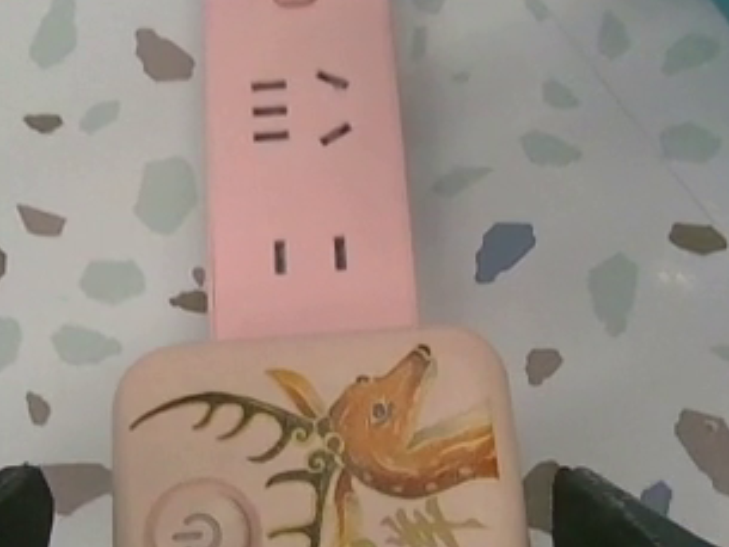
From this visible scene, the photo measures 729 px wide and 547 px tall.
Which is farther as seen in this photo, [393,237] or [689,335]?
[689,335]

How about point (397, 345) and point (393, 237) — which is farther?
point (393, 237)

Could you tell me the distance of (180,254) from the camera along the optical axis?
22.9 centimetres

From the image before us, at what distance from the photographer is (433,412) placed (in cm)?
12.7

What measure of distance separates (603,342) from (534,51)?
0.267 ft

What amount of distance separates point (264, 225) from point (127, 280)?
1.93 inches

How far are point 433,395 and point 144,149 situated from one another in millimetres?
139

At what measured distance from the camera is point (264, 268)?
0.634 ft

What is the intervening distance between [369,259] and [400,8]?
92 mm

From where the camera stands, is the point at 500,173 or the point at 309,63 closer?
the point at 309,63

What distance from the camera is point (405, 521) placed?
0.121 metres

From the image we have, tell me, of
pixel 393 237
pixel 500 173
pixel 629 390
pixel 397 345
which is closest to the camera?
pixel 397 345

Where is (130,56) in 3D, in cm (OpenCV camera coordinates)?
(-6.2, -5.8, 25.1)

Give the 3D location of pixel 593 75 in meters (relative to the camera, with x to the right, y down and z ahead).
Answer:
(0.060, -0.051, 0.248)

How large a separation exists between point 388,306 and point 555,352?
0.170 feet

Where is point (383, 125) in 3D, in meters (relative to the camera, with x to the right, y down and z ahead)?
(0.004, -0.032, 0.205)

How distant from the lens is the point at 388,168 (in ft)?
0.660

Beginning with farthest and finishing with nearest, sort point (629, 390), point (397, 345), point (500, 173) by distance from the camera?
1. point (500, 173)
2. point (629, 390)
3. point (397, 345)

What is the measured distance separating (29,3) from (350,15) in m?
0.098

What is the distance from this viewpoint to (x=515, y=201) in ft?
0.769

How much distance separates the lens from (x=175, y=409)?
126mm

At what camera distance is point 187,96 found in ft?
0.806

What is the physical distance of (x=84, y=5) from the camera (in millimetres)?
257
